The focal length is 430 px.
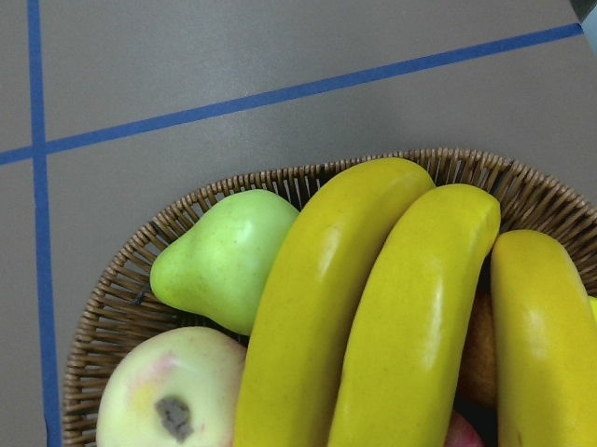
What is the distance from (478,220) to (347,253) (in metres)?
0.056

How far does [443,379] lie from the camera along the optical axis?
0.481 ft

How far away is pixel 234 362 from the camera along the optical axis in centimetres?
19.6

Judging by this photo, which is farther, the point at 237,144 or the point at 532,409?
the point at 237,144

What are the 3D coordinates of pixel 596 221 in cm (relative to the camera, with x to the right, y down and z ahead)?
(15.5, 0.0, 22.3)

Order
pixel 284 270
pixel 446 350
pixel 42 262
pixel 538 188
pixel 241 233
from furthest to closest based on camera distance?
pixel 42 262, pixel 538 188, pixel 241 233, pixel 284 270, pixel 446 350

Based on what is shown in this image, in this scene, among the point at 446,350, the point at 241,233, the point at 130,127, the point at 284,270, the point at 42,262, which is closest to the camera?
the point at 446,350

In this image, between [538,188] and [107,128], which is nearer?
[538,188]

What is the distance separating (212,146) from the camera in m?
0.301

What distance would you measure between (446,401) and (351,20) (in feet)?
0.895

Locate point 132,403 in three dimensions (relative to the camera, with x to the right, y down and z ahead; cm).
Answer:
(-7.2, 7.9, 18.7)

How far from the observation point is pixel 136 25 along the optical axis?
330 millimetres

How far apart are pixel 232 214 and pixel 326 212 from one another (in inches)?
2.04

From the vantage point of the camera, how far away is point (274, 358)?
0.537 feet

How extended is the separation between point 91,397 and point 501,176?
0.254 metres

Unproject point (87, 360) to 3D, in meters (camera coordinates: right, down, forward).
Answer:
(-0.114, 0.075, 0.232)

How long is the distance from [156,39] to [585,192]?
0.319 m

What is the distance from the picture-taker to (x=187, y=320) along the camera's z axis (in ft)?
0.834

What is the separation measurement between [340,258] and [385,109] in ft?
0.545

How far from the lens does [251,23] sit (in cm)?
32.4

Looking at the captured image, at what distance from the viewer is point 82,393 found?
0.745 ft

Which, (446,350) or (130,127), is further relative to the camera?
(130,127)

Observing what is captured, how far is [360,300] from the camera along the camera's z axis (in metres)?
0.170
